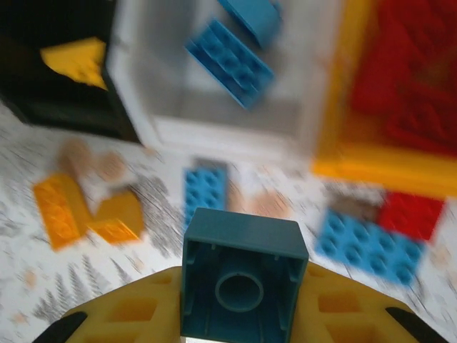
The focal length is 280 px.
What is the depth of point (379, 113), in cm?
18.4
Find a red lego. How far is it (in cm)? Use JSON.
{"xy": [408, 214], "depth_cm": 17.6}
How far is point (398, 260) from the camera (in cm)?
17.6
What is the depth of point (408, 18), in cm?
17.1
